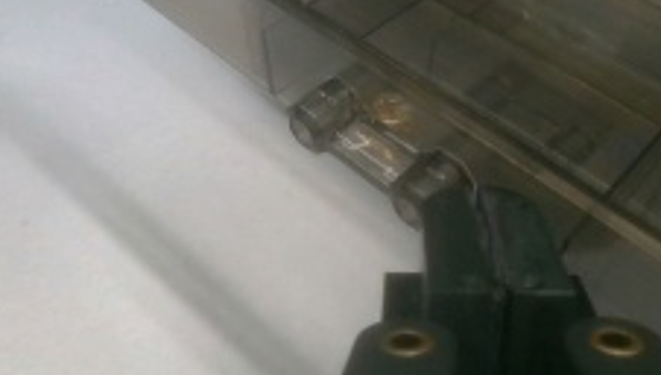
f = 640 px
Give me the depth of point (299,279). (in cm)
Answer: Its depth is about 19.5 centimeters.
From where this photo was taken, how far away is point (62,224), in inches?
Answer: The depth is 8.3 inches.
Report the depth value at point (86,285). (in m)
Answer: 0.196 meters from the camera.
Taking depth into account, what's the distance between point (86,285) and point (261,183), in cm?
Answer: About 6.1 centimeters apart.
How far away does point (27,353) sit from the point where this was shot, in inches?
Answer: That's 7.2 inches.
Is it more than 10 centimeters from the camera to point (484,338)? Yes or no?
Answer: no
